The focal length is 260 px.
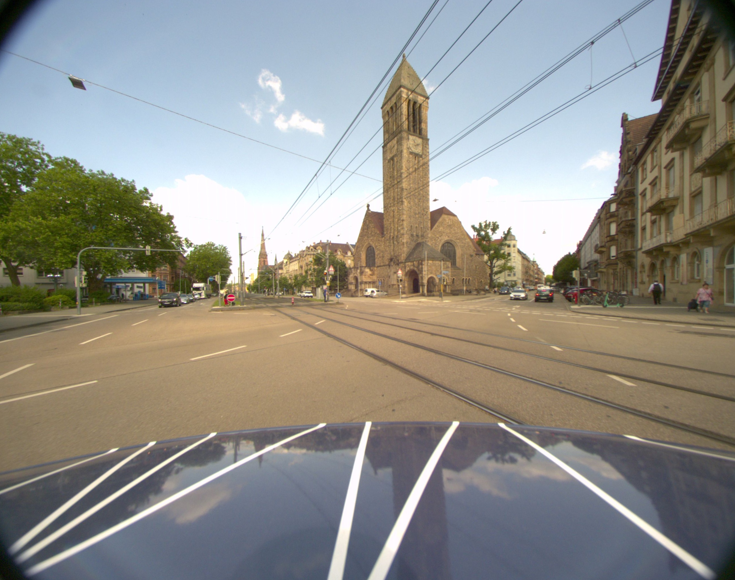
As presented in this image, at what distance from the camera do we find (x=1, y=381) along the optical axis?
17.1 feet

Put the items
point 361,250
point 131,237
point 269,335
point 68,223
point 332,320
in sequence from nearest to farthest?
point 269,335 → point 332,320 → point 68,223 → point 131,237 → point 361,250

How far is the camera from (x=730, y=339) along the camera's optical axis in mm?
9258

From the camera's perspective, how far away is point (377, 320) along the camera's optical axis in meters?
14.8

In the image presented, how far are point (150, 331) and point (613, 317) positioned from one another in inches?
985

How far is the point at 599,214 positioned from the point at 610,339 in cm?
6723

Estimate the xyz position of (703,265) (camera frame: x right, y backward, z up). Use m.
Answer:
(20.75, -15.86, 1.53)

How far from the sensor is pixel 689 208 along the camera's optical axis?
1775 centimetres

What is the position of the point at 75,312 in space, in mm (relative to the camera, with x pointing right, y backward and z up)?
(-27446, -24425, -2093)

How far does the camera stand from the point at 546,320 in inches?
574

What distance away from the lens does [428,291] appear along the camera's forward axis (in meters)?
53.5

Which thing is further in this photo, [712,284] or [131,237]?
[131,237]

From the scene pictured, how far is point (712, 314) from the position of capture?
14810 mm

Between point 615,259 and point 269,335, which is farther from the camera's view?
point 615,259

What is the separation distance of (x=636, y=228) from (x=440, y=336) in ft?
117

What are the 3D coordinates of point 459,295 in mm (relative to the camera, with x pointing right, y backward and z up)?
(17979, -50345, -1132)

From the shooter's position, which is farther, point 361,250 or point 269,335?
point 361,250

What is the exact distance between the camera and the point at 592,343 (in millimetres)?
8371

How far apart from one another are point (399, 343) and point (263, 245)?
88.1 feet

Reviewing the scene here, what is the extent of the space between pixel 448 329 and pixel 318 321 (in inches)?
254

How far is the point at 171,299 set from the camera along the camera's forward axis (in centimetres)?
3088

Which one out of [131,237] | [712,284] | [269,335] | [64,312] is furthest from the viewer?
[131,237]

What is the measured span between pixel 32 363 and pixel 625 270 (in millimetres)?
51688
